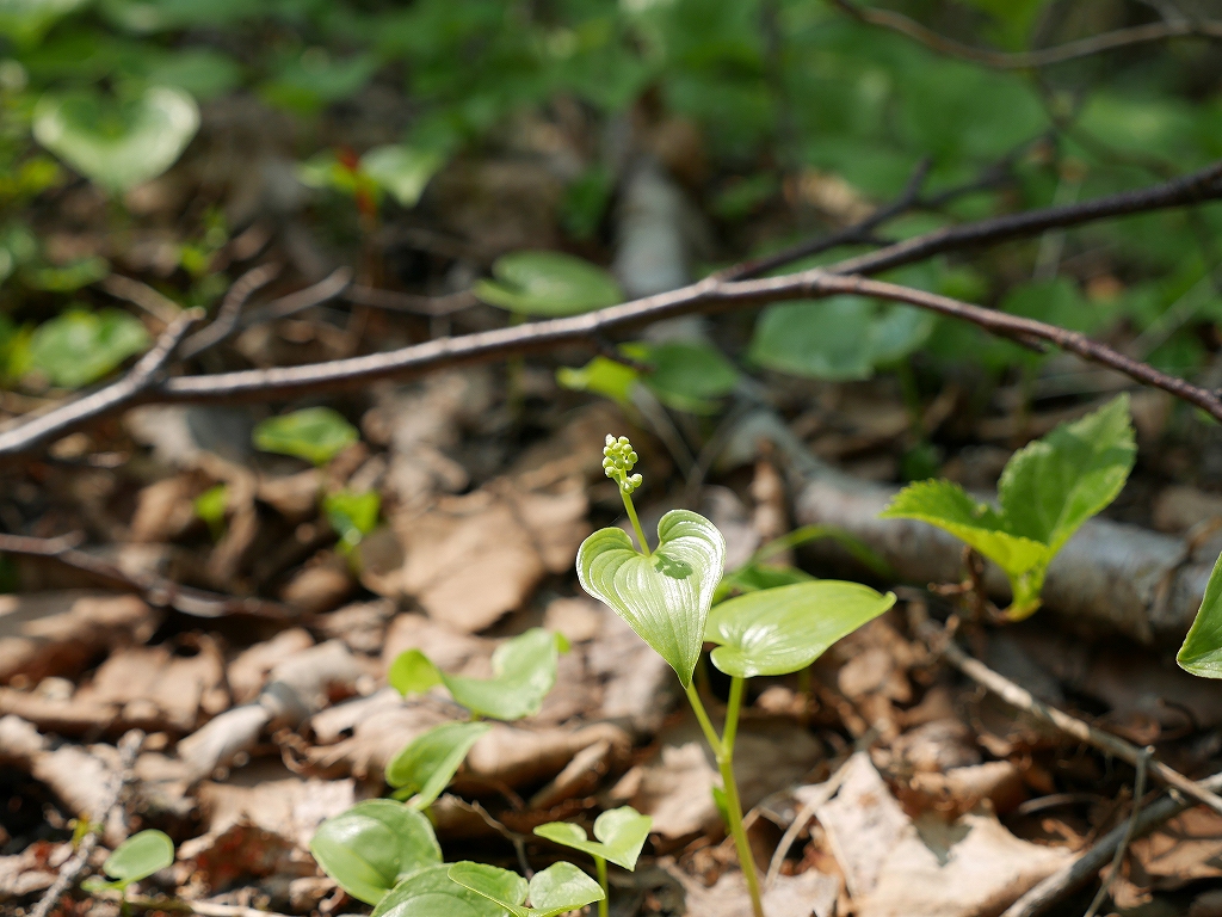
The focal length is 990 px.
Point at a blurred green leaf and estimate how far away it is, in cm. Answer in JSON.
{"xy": [85, 345], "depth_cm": 47.1}
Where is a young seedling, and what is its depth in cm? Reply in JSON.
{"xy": [1034, 498], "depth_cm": 29.7}
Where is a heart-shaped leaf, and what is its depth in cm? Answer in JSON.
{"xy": [788, 626], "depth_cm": 25.4}
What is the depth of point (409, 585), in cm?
39.4
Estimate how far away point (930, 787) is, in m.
0.291
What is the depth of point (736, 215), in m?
0.666
